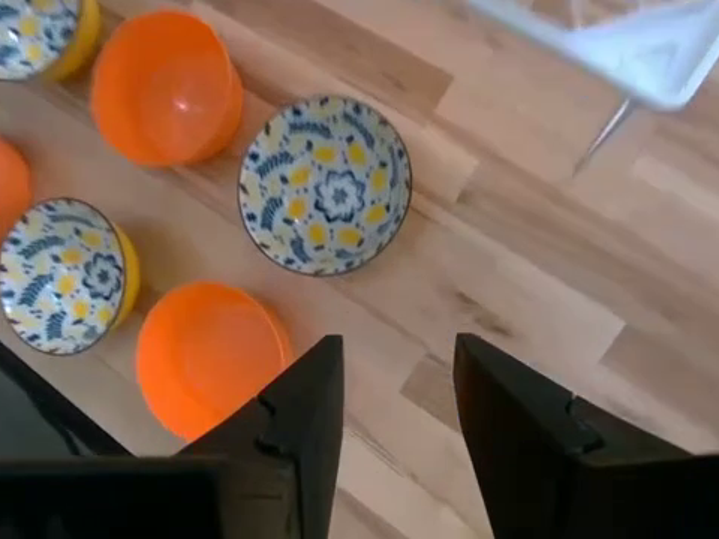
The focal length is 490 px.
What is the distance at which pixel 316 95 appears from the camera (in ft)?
1.253

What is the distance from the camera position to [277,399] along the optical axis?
7.2 cm

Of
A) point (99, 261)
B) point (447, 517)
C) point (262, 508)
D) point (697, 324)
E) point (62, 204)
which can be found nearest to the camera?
point (262, 508)

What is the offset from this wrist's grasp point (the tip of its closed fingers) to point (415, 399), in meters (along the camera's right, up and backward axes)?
(0.031, -0.078, -0.251)

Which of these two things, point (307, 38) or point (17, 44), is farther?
point (17, 44)

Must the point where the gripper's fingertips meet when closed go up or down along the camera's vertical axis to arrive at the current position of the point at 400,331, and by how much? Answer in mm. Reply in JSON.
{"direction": "down", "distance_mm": 28}

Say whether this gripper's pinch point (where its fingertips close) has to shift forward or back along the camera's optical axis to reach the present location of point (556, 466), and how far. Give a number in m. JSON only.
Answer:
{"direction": "back", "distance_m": 0.049}

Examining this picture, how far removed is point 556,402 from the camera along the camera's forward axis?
7.1 cm

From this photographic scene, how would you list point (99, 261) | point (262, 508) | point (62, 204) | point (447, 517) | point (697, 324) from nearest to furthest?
point (262, 508)
point (697, 324)
point (447, 517)
point (62, 204)
point (99, 261)

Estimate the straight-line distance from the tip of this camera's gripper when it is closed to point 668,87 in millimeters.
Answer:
165

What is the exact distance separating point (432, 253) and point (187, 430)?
0.230m

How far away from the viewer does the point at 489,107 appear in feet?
1.148

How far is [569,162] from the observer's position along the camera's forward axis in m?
0.337

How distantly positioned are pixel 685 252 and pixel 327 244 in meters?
0.245

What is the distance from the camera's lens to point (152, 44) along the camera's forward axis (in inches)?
15.31

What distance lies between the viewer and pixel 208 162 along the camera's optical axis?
40.4cm

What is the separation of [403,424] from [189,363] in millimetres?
180

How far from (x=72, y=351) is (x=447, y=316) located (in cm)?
28.5

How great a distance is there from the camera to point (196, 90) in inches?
15.75

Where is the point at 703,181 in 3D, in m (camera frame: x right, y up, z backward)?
(0.229, 0.058, -0.319)

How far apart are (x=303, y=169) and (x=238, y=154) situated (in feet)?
0.221

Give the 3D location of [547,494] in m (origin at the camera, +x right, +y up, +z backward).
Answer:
(0.025, -0.030, -0.064)

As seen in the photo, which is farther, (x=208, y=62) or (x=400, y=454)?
(x=208, y=62)

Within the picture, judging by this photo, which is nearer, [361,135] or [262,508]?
[262,508]

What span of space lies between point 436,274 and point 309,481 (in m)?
0.301

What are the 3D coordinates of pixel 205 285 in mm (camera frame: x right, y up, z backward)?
(-113, -12, -357)

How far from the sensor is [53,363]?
1.447 ft
